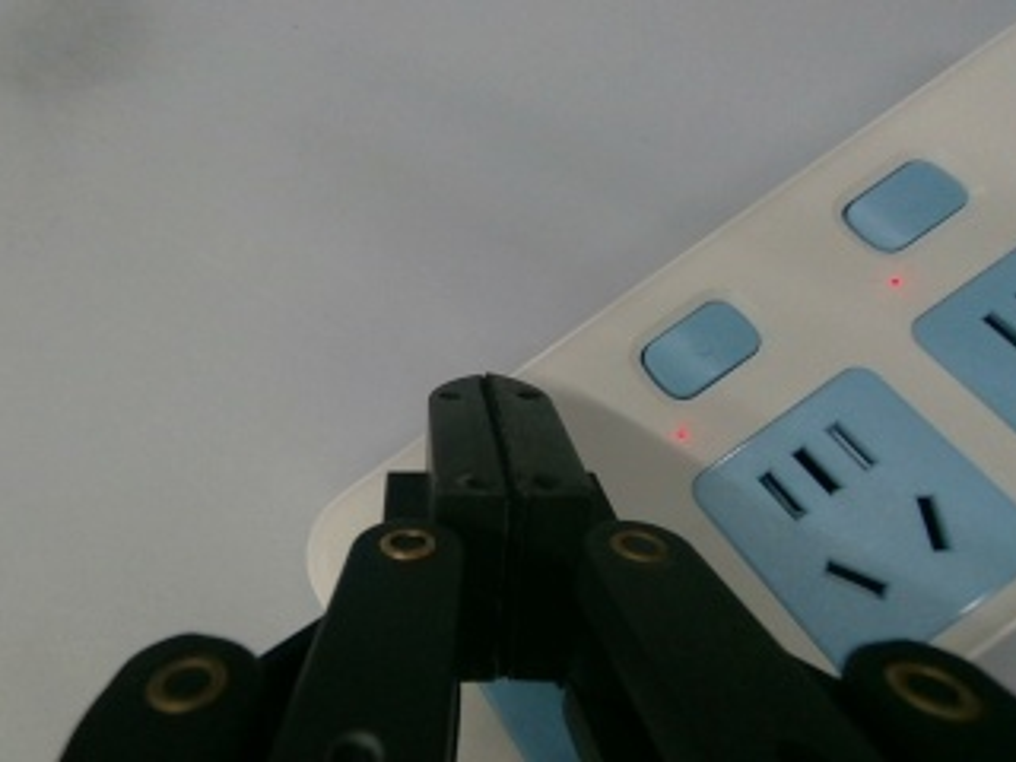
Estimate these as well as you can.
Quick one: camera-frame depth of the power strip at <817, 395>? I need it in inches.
Approximately 4.1in.
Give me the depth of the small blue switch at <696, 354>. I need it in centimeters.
It's roughly 11.1cm from the lens.
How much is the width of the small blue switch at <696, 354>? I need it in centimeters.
1.1cm, roughly.
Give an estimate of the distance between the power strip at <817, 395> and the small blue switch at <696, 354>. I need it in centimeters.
Around 1.8cm.
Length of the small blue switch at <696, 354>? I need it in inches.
Roughly 0.7in.
